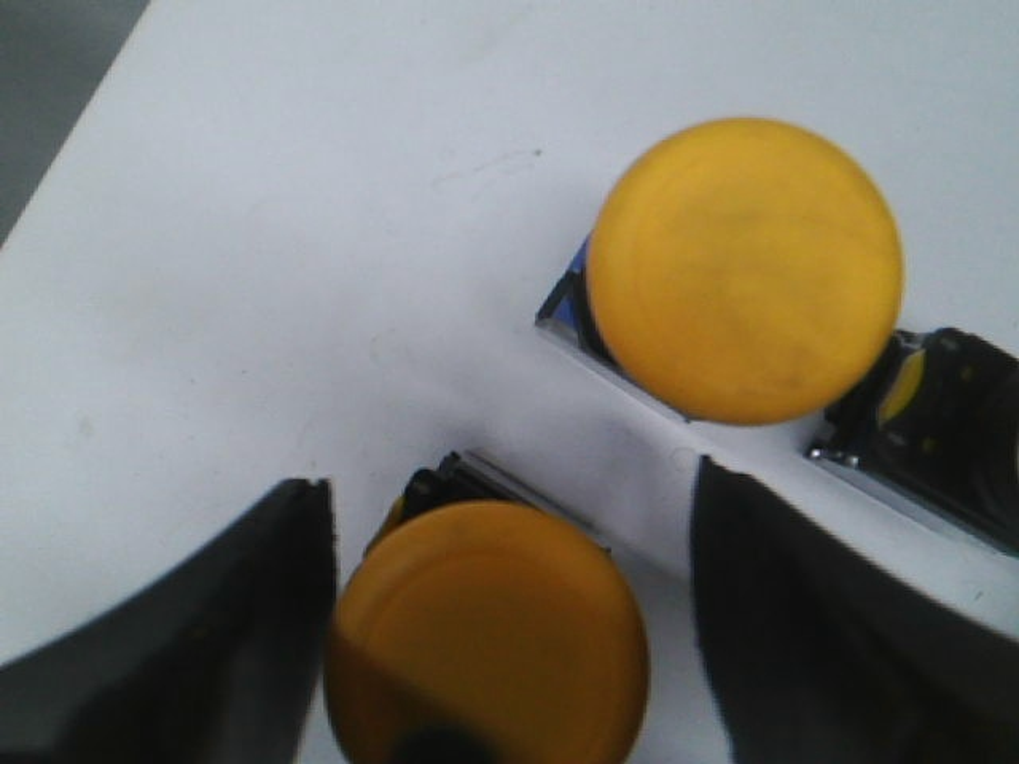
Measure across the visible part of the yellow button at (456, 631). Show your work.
True span ~ 3.7 cm
Endpoints: (333, 631), (644, 631)
Apparent span = 644 - 333 = 311 px
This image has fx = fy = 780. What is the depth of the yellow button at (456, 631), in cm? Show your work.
Distance from the camera = focal length * true span / apparent span = 780 * 3.7 / 311 = 9.3 cm
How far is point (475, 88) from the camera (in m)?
0.173
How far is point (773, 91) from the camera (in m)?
0.174
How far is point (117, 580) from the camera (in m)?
0.164
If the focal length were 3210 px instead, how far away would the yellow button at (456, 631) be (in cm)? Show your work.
Distance from the camera = focal length * true span / apparent span = 3210 * 3.7 / 311 = 38.2 cm
